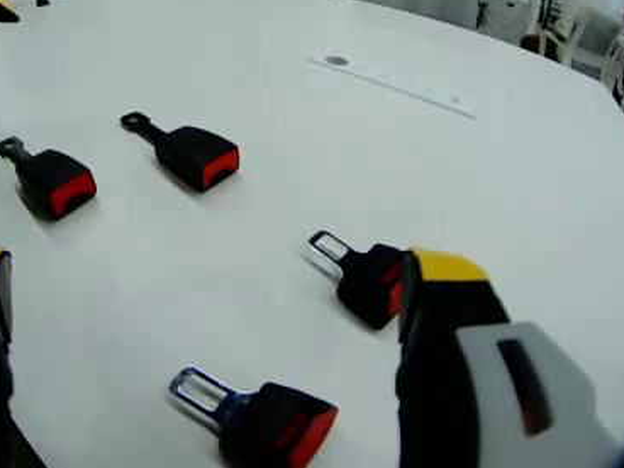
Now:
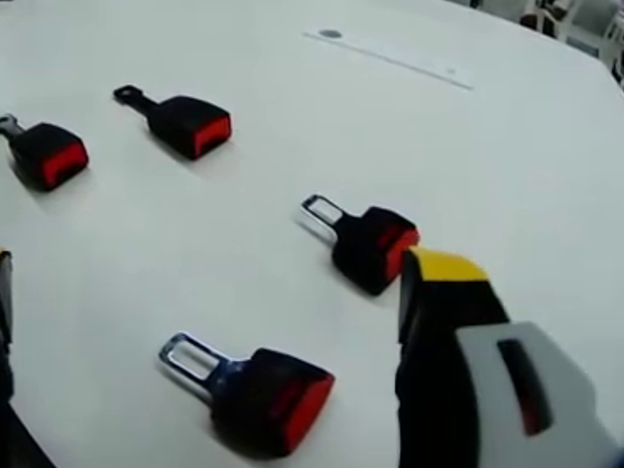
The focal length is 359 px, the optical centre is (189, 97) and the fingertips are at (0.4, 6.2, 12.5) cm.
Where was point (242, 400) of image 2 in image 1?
[249, 431]
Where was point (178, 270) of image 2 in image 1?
[186, 302]
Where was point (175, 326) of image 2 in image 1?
[184, 358]
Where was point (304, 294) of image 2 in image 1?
[309, 327]
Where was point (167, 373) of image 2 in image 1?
[176, 405]
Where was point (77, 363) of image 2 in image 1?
[85, 390]
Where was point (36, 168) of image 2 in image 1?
[44, 197]
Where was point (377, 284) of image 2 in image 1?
[380, 318]
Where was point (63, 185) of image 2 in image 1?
[71, 214]
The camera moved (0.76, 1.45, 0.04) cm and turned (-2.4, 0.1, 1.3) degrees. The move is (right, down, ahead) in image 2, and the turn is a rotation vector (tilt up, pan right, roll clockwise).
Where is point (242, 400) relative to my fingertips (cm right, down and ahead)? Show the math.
In image 1: (249, 431)
Lens distortion: too large to triangulate
Estimated depth ≈ 11.5 cm
Right of the camera ≈ 2.3 cm
Down from the camera ≈ 13.4 cm
From the fingertips = (right, down, depth) - fingertips = (2.3, 13.4, 11.5) - (0.4, 6.2, 12.5) = (1.9, 7.2, -1.0) cm
If I closed now, would that point be between the fingertips? no
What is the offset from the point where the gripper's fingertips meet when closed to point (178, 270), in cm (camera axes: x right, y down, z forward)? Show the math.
In image 1: (186, 302)
Lens distortion: too large to triangulate
Estimated depth ≈ 20.7 cm
Right of the camera ≈ -0.7 cm
Down from the camera ≈ 10.9 cm
From the fingertips = (right, down, depth) - fingertips = (-0.7, 10.9, 20.7) - (0.4, 6.2, 12.5) = (-1.1, 4.7, 8.2) cm
If I closed now, would that point be between the fingertips? no
